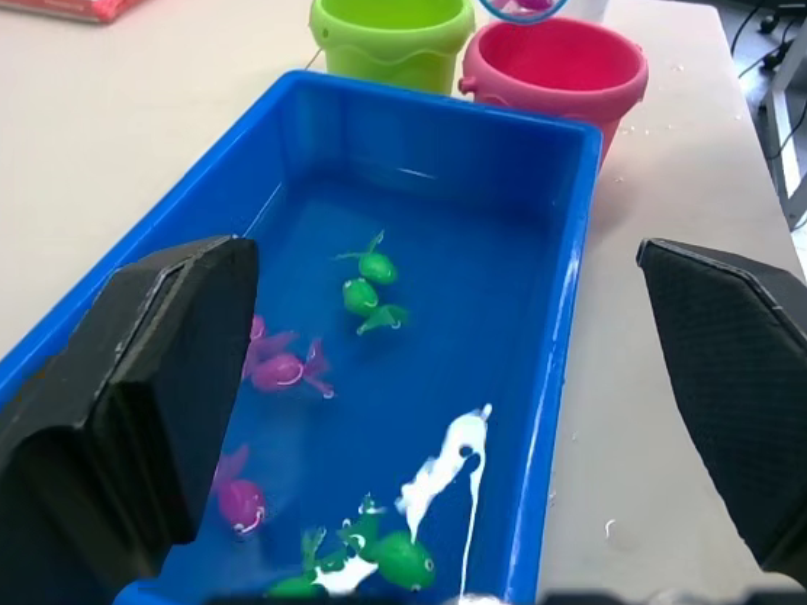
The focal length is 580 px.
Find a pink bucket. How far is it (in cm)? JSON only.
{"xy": [559, 67], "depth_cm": 39.5}
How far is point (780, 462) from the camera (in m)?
0.066
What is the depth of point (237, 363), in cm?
8.6
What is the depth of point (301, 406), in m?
0.261
